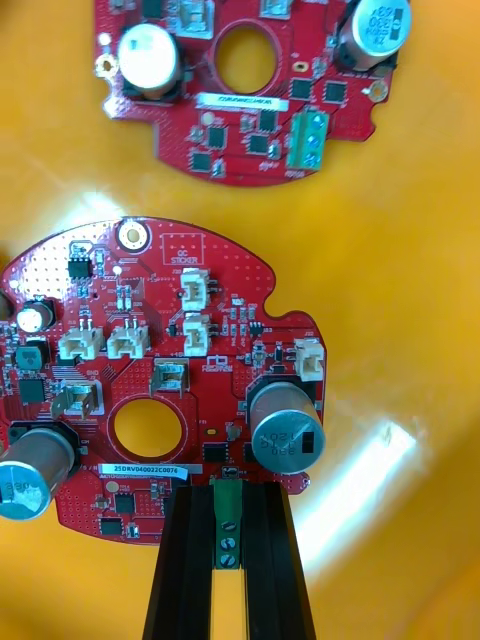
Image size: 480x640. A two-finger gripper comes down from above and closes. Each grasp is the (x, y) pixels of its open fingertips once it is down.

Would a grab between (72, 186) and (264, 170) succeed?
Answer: No

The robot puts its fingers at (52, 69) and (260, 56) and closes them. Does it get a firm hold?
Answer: Yes

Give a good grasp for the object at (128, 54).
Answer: [[102, 108], [214, 34]]

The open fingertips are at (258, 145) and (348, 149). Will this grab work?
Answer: Yes

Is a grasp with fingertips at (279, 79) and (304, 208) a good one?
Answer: Yes

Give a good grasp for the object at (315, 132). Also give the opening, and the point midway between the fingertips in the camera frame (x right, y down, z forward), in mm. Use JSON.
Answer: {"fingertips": [[255, 140], [352, 147]], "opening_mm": 31, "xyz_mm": [23, -52, 123]}

